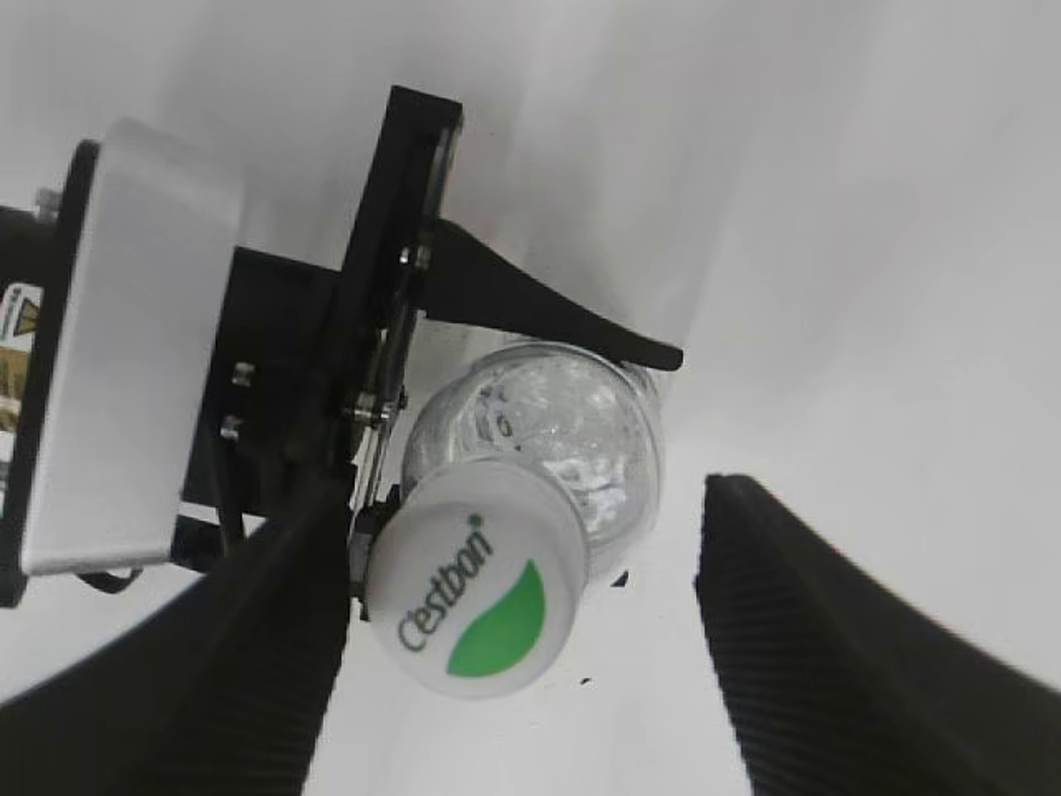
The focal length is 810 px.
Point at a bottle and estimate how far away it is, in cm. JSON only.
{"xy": [539, 531], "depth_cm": 10.8}
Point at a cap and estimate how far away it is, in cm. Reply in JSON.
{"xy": [481, 563], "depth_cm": 10.6}
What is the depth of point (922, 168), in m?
0.255
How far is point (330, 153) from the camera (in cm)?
27.7
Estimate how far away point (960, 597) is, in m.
0.271
